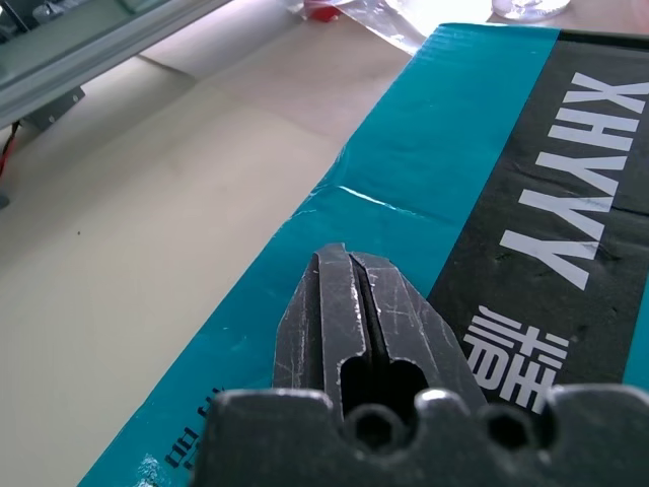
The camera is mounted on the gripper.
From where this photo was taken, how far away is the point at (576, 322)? 9.9 centimetres.
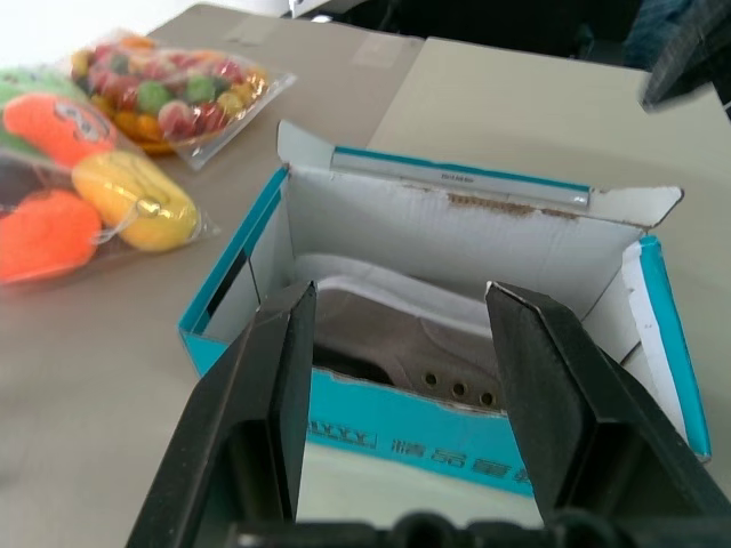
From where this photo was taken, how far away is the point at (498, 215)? 24.1 centimetres.
